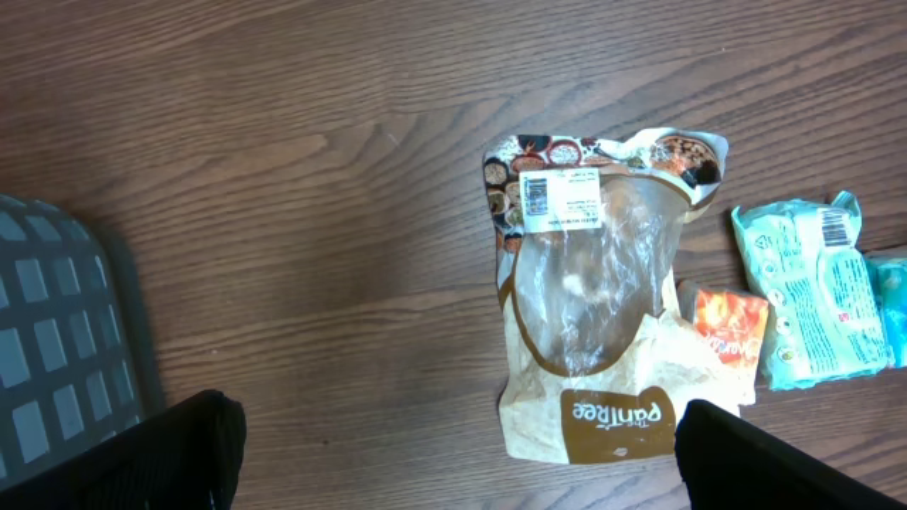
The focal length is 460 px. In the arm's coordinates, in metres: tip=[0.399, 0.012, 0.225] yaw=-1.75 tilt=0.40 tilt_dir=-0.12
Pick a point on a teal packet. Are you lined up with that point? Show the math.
Teal packet: pixel (824, 346)
Where the gripper would land: (461, 287)
Offset right in the image ≈ 0.231 m
Offset up in the image ≈ -0.031 m
Image right, in the arm's axes = (cos(yaw), sin(yaw)) = (cos(-1.75), sin(-1.75)) = (-0.178, -0.984)
Image up, in the arm's axes = (-sin(yaw), cos(yaw)) = (0.984, -0.178)
Move = offset right * image right + offset up * image up = 0.231 * (-0.178, -0.984) + (-0.031) * (0.984, -0.178) = (-0.072, -0.222) m
Target = tip + move = (0.399, 0.012) + (-0.072, -0.222) = (0.327, -0.210) m
Distance to move = sqrt((-0.072)^2 + (-0.222)^2) = 0.233 m
Lined up (within 0.02 m)? 0.233 >= 0.02, so no
